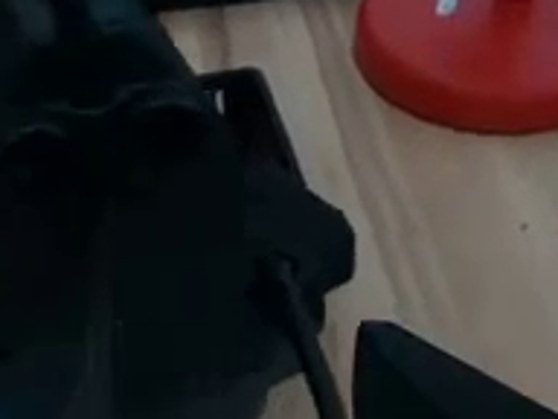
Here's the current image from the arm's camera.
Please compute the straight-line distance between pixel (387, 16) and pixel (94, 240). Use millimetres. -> About 402 mm
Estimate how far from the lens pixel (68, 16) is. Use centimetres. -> About 16.9 cm
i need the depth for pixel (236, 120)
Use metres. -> About 0.488 m
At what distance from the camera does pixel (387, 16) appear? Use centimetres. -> About 55.8 cm
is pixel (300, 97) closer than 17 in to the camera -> No
